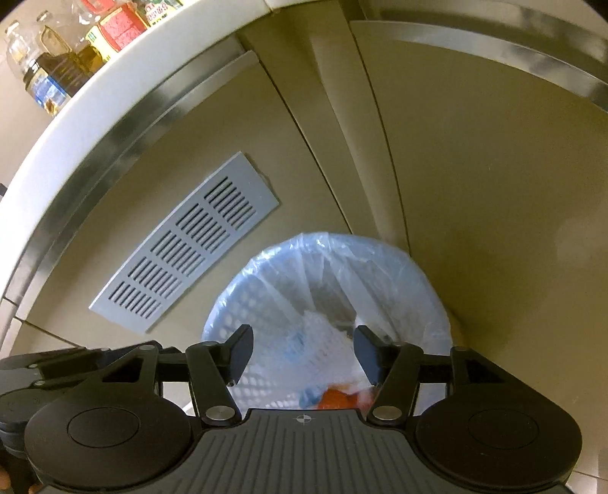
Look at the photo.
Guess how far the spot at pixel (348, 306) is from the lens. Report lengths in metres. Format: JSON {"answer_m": 0.340}
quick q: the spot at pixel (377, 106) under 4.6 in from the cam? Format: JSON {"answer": false}
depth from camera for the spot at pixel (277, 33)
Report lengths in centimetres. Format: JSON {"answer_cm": 18.1}
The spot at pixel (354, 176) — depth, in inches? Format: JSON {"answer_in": 13.4}
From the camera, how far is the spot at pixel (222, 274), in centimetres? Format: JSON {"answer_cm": 32.2}
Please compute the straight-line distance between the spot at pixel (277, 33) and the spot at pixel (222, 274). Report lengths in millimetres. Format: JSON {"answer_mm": 261}
